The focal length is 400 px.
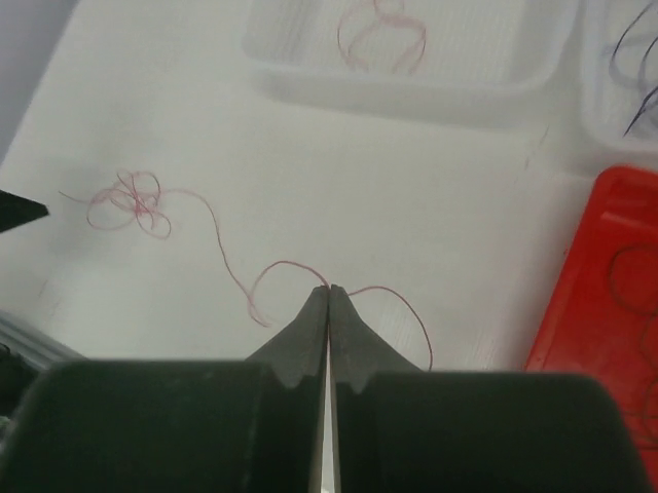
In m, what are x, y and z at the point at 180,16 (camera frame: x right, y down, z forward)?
(-0.258, -0.379, 0.655)

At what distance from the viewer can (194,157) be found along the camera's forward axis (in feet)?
1.922

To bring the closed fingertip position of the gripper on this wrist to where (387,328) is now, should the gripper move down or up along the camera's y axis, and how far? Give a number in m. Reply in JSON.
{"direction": "down", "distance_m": 0.074}

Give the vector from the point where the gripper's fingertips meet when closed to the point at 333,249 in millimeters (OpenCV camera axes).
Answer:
(-2, -16, 349)

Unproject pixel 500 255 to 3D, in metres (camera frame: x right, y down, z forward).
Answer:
(0.180, 0.008, 0.442)

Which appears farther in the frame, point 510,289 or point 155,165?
point 155,165

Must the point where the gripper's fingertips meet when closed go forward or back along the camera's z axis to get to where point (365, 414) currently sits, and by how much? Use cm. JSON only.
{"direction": "back", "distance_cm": 11.0}

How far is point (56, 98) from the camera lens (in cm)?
69.5

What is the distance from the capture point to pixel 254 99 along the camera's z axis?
57.8cm

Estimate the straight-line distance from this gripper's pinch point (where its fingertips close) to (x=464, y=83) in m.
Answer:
0.313

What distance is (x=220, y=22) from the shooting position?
62.9 cm

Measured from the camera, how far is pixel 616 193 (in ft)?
1.232

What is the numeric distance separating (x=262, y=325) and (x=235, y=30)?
0.451 metres

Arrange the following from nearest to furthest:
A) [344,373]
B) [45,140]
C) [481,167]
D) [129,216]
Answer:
[344,373]
[481,167]
[129,216]
[45,140]

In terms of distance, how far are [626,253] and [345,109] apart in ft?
1.171

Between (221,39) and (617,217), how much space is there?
0.588m

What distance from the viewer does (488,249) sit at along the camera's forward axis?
0.447 metres

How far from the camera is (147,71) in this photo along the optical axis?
64.8 cm

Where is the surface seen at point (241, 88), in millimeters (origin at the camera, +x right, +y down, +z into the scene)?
(-140, -233, 588)

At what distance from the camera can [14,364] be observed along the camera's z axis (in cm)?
56.6

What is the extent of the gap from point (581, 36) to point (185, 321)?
542 mm

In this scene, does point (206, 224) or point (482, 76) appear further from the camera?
point (206, 224)

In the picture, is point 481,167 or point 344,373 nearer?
point 344,373

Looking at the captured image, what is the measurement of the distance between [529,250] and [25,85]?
912mm

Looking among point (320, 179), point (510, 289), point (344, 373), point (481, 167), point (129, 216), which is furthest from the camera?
point (129, 216)

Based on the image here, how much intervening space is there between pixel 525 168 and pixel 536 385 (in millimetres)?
477

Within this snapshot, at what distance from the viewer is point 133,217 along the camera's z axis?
591 mm
